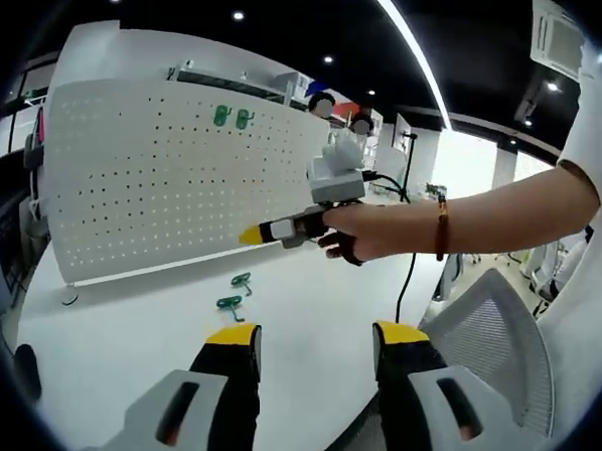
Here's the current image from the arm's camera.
Q1. How much more remote from the camera is the spot at (x=224, y=228) than the spot at (x=246, y=312)?
[1] 14.5 cm [2] 7.0 cm [3] 29.9 cm
A1. 1

Q2. Please tell me the depth of the spot at (x=423, y=242) as seen from the camera.
[1] 4.6 cm [2] 12.2 cm [3] 19.9 cm [4] 7.5 cm
A2. 3

Q3. For this photo, is the spot at (x=148, y=270) or the spot at (x=332, y=240) closer to the camera?
[1] the spot at (x=332, y=240) [2] the spot at (x=148, y=270)
A3. 1

Q4. What is the direct line distance between the spot at (x=224, y=228) and the spot at (x=419, y=147)?
[1] 1190.4 cm [2] 581.8 cm
A4. 2

Q5. Find the distance between the spot at (x=148, y=270) and the spot at (x=246, y=312).
[1] 23.4 cm [2] 5.4 cm [3] 11.2 cm [4] 48.7 cm
A5. 1

